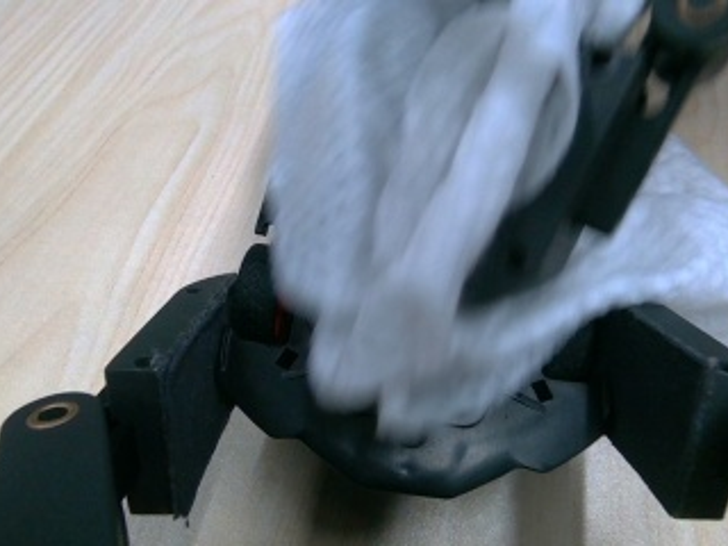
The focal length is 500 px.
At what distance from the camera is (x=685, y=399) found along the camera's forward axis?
6.4 centimetres

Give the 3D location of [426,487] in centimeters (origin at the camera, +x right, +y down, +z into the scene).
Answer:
(0.9, 3.0, 6.8)

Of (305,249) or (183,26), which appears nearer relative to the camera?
(305,249)

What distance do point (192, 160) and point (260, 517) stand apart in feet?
0.361

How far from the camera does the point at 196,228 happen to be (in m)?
0.145

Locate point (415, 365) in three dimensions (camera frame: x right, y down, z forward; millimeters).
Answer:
(7, 12, 67)

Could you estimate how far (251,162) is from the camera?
15.8cm

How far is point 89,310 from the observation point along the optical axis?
5.19 inches

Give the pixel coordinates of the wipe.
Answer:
(403, 171)

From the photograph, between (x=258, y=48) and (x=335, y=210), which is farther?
(x=258, y=48)

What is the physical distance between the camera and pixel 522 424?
7.2 centimetres

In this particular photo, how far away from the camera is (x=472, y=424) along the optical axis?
0.070 m

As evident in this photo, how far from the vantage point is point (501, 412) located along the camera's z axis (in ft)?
0.234

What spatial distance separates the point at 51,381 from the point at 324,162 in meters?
0.097

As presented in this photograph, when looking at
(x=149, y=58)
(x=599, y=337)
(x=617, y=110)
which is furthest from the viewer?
(x=149, y=58)

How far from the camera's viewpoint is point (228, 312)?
86 millimetres

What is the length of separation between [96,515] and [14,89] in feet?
0.642
